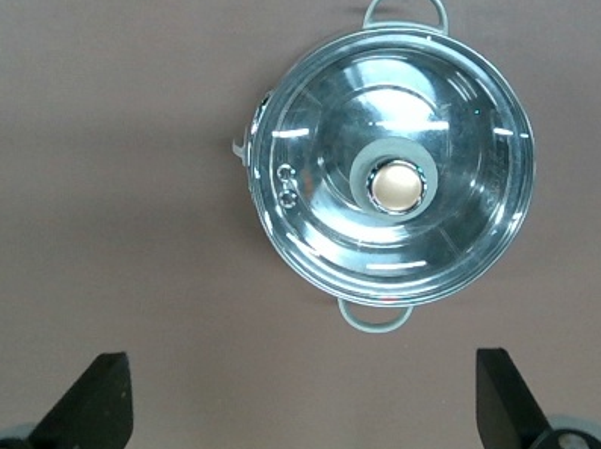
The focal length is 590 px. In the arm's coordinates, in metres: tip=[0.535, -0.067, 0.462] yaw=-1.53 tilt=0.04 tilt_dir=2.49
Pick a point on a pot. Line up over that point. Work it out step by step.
Pot: at (392, 185)
Going straight down, the gripper lands at: (338, 145)
Error right in the picture ≈ 0.044 m
Error up in the picture ≈ -0.011 m
Picture right, in the arm's axes = (cos(yaw), sin(yaw)) = (cos(-1.53), sin(-1.53)) = (0.041, -0.999)
Picture up, in the arm's axes = (-sin(yaw), cos(yaw)) = (0.999, 0.041)
Move = error right × picture right + error up × picture up = 0.044 × (0.041, -0.999) + (-0.011) × (0.999, 0.041) = (-0.009, -0.044) m
Target = tip + move = (0.535, -0.067) + (-0.009, -0.044) = (0.526, -0.111) m
Distance to move = √((-0.009)² + (-0.044)²) = 0.045 m
Already lined up (within 0.02 m)? 0.045 ≥ 0.02, so no
